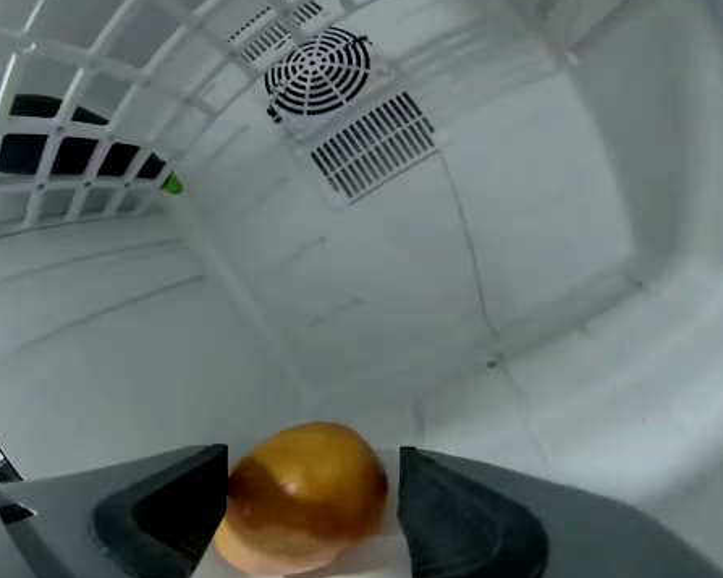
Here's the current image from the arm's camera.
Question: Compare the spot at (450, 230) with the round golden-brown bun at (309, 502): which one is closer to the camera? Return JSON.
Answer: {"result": "round golden-brown bun at (309, 502)"}

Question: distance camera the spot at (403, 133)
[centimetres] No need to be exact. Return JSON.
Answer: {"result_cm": 17}

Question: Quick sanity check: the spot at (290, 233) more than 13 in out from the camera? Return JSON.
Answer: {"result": false}

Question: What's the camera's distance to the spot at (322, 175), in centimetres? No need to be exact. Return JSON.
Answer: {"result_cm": 18}

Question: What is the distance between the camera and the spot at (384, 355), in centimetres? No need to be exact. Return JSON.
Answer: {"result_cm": 21}

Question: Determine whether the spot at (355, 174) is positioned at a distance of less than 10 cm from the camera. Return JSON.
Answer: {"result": false}

